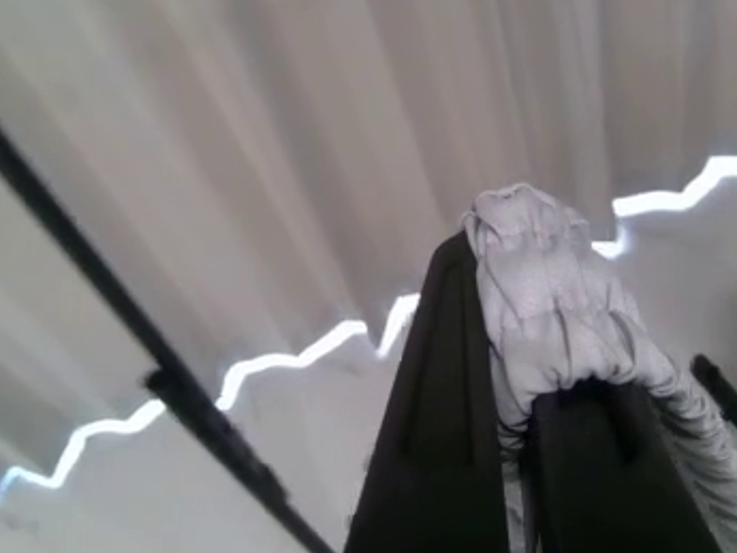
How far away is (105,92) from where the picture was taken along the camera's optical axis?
115.0 cm

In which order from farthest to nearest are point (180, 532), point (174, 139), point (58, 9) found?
point (180, 532)
point (174, 139)
point (58, 9)

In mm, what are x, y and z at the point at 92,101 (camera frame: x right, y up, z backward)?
(-440, 283, -1155)

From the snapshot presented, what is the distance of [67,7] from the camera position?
1.058 metres

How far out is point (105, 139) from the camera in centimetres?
120.1

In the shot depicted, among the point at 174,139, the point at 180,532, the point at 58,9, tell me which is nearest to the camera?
the point at 58,9

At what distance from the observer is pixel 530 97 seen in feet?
4.464

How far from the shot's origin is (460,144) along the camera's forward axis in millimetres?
1390

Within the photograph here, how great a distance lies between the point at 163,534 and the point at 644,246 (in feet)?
3.976

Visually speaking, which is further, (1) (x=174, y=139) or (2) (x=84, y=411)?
(2) (x=84, y=411)

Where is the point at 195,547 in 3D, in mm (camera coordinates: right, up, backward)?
(-333, -530, -1390)

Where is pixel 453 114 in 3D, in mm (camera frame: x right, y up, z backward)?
(170, 318, -1344)

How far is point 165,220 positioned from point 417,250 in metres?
0.523

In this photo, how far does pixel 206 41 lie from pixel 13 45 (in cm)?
27.7

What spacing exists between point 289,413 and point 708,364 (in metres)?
0.873

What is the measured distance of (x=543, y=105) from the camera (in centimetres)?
138.5

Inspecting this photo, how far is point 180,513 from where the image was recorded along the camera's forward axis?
1.455m

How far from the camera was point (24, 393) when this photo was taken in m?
1.492

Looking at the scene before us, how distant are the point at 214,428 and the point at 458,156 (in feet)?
2.800

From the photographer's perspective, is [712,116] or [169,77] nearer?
[169,77]

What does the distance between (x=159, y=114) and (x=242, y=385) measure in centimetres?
69.3

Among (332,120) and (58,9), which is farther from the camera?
(332,120)

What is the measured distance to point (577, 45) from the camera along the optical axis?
1.302 meters
